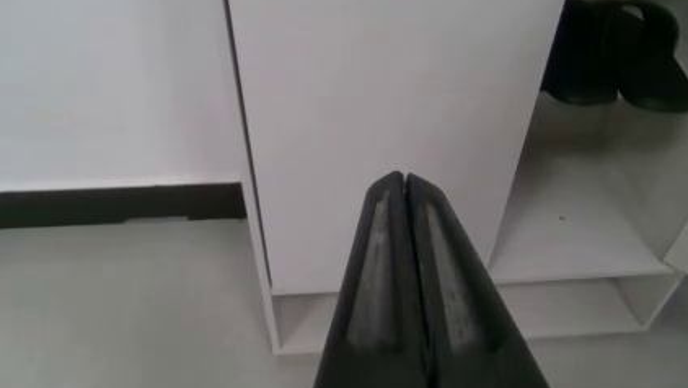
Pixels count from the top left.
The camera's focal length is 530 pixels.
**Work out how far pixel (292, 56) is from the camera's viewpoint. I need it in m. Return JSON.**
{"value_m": 0.396}

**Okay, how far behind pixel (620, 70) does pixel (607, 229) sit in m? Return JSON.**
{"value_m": 0.137}

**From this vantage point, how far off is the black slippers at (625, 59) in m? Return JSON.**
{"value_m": 0.485}

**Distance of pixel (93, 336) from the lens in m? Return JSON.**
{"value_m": 0.655}

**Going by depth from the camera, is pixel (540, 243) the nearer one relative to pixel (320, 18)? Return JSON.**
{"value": false}

